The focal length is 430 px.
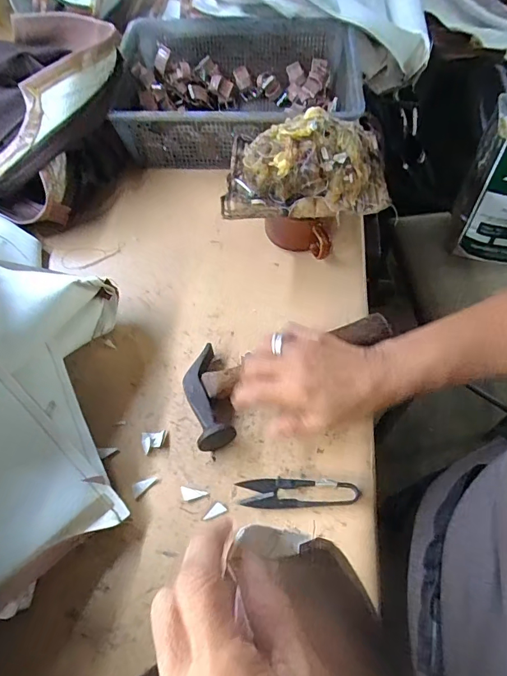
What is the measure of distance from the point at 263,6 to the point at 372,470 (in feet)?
1.998

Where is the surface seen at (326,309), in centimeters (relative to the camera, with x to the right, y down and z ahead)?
(7.7, -3.0, 45.9)

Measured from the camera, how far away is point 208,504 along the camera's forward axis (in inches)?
14.01

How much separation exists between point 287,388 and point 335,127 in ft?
0.820

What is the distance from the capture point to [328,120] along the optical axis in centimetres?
40.5

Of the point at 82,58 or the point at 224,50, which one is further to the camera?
the point at 224,50

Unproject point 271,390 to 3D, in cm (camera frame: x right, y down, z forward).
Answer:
(1.4, 4.2, 34.2)

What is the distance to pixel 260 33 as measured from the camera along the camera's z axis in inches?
24.21

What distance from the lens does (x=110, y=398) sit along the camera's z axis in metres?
0.406

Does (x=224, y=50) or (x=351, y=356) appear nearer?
(x=351, y=356)

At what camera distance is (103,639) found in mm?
314

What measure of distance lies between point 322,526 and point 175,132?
460mm

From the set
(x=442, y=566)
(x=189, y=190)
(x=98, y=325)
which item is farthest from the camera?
(x=189, y=190)

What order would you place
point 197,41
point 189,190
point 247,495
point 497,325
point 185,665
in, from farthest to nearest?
point 197,41
point 189,190
point 247,495
point 497,325
point 185,665

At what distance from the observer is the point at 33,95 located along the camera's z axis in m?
0.453

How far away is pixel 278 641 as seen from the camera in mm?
165

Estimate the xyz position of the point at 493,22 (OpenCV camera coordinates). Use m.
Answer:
(0.910, -1.200, 1.653)

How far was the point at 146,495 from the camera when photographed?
1.188 ft

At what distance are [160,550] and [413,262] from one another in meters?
0.642

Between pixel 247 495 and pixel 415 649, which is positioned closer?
pixel 415 649

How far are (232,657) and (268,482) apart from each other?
8.66 inches

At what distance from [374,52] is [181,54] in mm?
282

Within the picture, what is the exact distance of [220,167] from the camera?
1.871 feet
